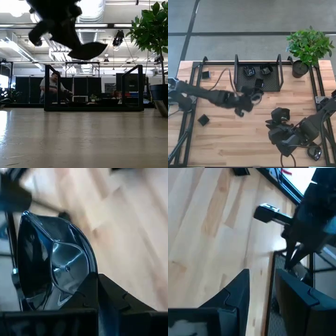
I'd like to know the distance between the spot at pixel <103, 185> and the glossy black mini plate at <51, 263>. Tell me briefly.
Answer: Somewhere around 22.5 centimeters.
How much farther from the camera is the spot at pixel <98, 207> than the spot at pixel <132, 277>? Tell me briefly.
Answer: Just about 5.5 centimeters.
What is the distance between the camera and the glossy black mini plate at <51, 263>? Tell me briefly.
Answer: It's 13.9 centimeters away.
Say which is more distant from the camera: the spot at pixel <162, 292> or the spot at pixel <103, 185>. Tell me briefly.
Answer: My answer is the spot at pixel <103, 185>.
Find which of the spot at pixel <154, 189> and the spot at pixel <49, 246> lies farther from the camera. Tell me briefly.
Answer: The spot at pixel <154, 189> is farther.
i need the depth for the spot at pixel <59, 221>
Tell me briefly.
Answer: Its depth is about 13.2 centimeters.
